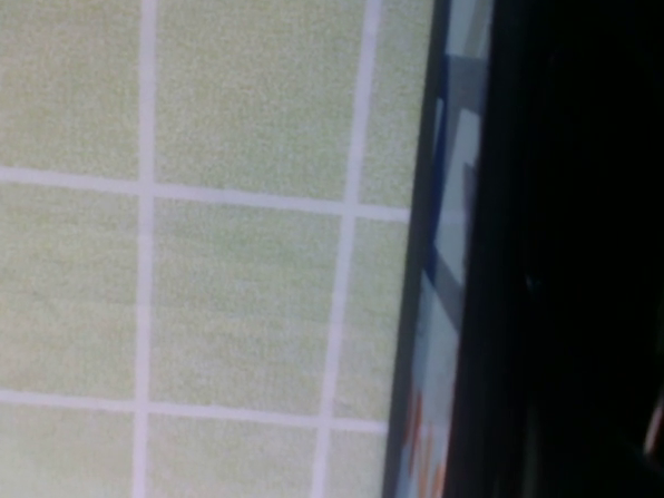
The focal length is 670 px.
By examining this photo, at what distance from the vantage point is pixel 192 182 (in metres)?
0.138

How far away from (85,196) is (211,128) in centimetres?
2.9

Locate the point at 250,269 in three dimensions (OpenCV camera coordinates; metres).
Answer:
(-0.017, 0.004, 0.143)

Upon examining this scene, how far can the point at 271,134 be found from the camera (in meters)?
0.135

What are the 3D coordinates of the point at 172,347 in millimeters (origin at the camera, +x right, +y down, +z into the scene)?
(-35, 22, 148)

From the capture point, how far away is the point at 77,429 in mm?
151

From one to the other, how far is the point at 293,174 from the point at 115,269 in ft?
0.139

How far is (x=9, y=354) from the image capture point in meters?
0.146

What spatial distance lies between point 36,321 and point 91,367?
1.5cm

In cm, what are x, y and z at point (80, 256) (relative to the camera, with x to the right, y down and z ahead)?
(-5.2, 0.2, 14.0)

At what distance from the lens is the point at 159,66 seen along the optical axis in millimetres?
132

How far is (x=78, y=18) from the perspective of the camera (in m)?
0.129

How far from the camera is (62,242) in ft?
0.458

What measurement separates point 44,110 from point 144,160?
21mm

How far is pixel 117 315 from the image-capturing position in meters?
0.144

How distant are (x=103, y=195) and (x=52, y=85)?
0.023 m

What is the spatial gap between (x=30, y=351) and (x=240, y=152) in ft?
0.204

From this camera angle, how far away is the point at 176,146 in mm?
136
